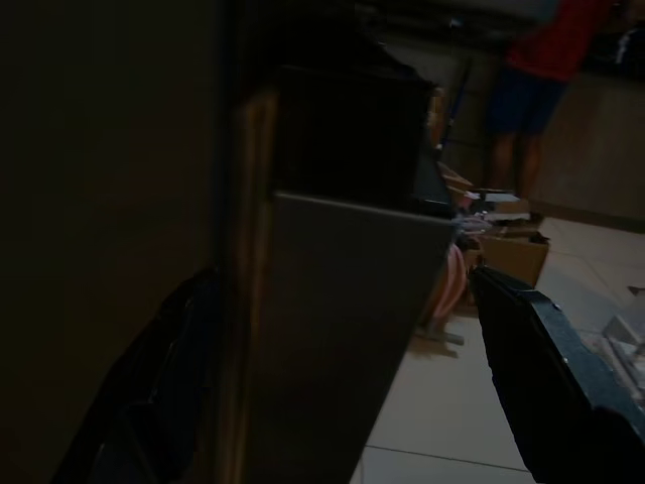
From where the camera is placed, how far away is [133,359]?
0.242 ft

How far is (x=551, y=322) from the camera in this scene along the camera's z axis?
0.257 ft

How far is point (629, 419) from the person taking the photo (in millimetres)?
62

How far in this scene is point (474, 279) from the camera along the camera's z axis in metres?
0.10

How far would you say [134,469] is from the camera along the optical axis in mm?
69

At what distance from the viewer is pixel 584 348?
0.07m

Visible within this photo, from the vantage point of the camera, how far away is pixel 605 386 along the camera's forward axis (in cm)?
6.6

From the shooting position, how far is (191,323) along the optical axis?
85mm
